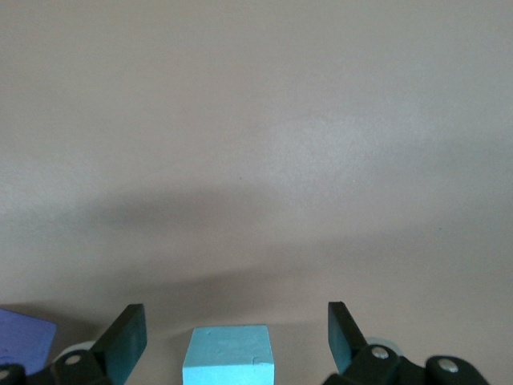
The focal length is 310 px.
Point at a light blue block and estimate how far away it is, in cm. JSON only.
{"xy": [225, 354], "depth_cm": 22.1}
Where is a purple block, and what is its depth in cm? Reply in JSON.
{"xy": [26, 336], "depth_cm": 23.4}
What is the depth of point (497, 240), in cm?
27.2
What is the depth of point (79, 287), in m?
0.26
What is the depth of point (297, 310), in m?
0.27
